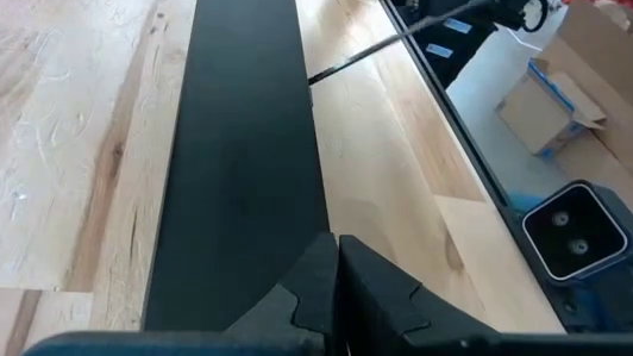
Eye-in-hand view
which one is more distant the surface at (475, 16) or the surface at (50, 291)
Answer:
That's the surface at (475, 16).
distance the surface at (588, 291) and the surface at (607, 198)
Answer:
approx 0.053 meters
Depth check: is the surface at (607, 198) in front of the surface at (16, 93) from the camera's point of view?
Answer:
no
